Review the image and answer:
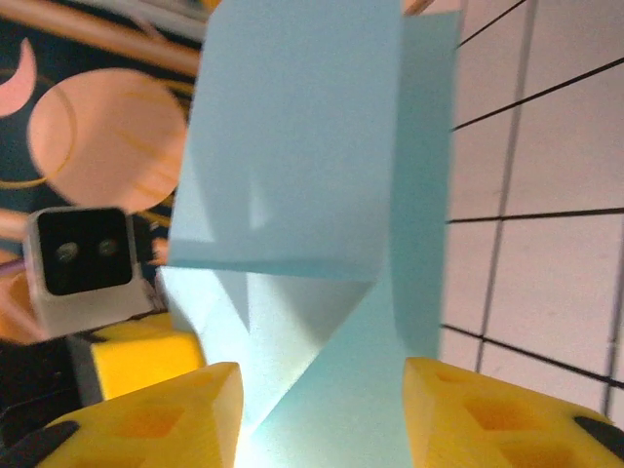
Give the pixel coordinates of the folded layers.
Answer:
(312, 195)

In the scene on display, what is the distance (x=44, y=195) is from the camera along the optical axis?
2.090 ft

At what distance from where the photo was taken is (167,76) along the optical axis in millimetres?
690

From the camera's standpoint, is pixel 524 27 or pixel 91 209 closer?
pixel 91 209

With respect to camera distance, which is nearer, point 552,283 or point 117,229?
point 117,229

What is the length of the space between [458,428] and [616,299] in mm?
224

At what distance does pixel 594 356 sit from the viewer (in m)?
0.228

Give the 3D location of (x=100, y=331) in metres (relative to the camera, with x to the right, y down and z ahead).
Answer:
(-0.085, 0.037, 0.154)

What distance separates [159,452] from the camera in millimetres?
56

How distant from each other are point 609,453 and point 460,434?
19mm

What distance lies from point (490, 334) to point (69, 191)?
0.670 metres

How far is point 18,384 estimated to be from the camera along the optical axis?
0.154 metres

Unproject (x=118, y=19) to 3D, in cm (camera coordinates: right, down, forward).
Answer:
(-33.6, -37.9, 66.3)

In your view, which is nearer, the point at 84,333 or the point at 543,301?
the point at 84,333

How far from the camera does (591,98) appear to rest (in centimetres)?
26.1

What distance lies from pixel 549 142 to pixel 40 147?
72.3 cm

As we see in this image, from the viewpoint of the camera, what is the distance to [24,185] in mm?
628

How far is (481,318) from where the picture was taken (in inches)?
12.53
